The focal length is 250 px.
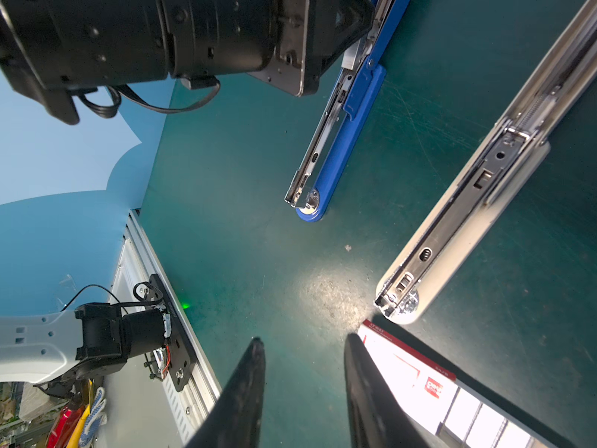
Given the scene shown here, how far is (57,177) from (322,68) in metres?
0.629

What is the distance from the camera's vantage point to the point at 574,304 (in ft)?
0.474

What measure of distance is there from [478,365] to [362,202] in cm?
13.7

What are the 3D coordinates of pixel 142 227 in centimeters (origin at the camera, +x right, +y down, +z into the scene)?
(-36.3, 0.5, 58.6)

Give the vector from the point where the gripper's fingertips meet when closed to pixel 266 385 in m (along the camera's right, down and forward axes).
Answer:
(-0.036, 0.129, 0.204)

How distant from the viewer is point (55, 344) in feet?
1.019

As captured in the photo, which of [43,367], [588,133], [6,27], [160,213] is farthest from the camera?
[160,213]

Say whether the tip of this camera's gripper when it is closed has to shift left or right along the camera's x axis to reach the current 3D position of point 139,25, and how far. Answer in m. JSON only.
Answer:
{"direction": "left", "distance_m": 0.062}

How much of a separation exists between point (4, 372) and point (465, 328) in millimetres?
438

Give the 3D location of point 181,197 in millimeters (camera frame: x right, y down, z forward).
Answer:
(-218, -48, 466)

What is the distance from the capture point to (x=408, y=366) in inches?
7.48

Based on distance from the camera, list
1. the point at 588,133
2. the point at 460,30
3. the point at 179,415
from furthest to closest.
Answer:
the point at 179,415, the point at 460,30, the point at 588,133

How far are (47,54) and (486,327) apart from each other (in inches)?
10.34

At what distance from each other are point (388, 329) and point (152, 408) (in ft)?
1.635

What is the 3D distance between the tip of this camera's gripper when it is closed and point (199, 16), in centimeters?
13.3

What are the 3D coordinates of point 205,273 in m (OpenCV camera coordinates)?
(-0.145, 0.070, 0.399)

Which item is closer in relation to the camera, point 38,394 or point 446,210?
point 446,210

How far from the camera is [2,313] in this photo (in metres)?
0.579

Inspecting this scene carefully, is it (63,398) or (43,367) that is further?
(63,398)

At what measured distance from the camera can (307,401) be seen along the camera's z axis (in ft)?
0.865

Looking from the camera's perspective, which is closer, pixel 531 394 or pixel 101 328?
pixel 531 394

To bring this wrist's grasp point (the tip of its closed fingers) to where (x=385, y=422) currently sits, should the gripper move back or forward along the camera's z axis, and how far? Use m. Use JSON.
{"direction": "back", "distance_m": 0.036}

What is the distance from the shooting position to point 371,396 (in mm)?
68

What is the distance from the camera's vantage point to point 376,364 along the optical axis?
0.663 feet

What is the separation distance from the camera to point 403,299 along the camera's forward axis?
0.585 ft

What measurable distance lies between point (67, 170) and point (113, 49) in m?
0.584

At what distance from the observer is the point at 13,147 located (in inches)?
17.64
